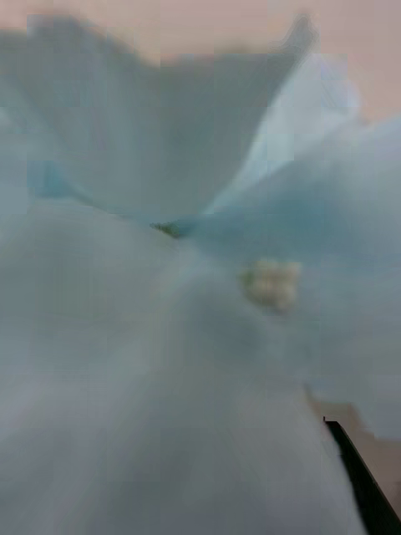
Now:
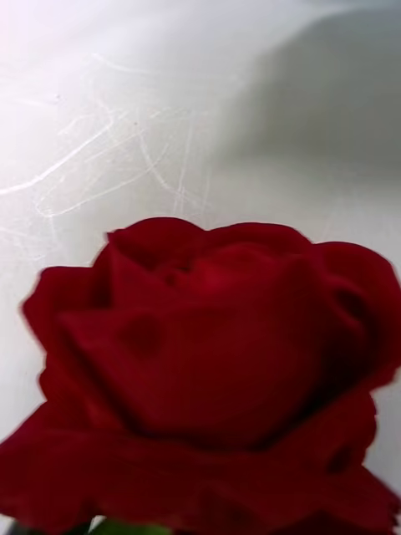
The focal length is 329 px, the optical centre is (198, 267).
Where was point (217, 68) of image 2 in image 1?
out of view
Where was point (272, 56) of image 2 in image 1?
out of view
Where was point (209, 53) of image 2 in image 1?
out of view
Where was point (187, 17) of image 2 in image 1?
out of view
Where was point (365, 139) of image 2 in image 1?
out of view
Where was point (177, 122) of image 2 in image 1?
out of view
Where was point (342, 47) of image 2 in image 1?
out of view
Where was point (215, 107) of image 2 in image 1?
out of view
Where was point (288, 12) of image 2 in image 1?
out of view
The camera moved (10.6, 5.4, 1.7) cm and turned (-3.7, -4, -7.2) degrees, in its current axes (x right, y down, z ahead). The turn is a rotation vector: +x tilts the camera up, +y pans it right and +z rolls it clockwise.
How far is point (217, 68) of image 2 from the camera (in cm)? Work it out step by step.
In image 1: out of view, so can't triangulate
Estimated depth: about 11.2 cm
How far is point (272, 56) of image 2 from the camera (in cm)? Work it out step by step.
In image 1: out of view, so can't triangulate
Estimated depth: about 11.1 cm
